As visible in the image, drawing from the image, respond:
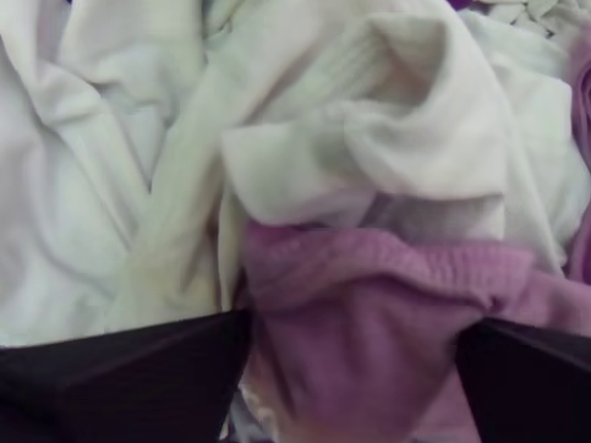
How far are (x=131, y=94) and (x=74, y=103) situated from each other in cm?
2.3

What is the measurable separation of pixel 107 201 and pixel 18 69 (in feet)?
0.197

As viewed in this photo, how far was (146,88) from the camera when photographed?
142 mm

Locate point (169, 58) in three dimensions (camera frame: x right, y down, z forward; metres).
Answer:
(-0.047, -0.059, 0.141)

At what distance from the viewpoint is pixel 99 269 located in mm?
144

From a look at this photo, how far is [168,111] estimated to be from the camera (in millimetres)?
143

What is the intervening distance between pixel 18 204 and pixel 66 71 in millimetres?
52

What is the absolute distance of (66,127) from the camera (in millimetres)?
140

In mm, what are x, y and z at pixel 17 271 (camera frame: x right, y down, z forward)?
(-109, 19, 138)

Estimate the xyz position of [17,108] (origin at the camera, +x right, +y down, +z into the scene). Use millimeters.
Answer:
(-108, -42, 133)

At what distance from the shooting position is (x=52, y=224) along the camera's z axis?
143 millimetres

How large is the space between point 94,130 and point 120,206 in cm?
3.0

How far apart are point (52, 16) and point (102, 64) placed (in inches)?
1.23

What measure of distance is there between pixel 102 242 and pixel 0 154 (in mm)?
53

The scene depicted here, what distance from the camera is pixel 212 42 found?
0.471 ft

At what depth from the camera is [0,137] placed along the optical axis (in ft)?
0.421

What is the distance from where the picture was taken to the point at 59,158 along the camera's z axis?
0.144 metres

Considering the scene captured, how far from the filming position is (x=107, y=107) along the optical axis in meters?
0.139
